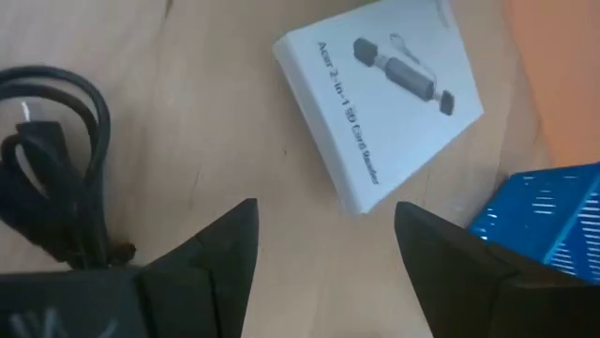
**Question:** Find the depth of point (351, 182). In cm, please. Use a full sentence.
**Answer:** Measured from the camera, point (351, 182) is 13.4 centimetres away.

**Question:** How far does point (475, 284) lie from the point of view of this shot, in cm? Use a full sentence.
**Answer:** Point (475, 284) is at a depth of 6.3 centimetres.

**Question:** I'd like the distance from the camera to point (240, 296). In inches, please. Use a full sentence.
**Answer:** Point (240, 296) has a depth from the camera of 3.5 inches.

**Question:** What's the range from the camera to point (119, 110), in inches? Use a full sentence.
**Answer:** In this image, the depth of point (119, 110) is roughly 4.4 inches.

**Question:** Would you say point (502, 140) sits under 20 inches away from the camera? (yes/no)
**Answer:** yes

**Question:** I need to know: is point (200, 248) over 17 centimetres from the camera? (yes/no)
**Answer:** no

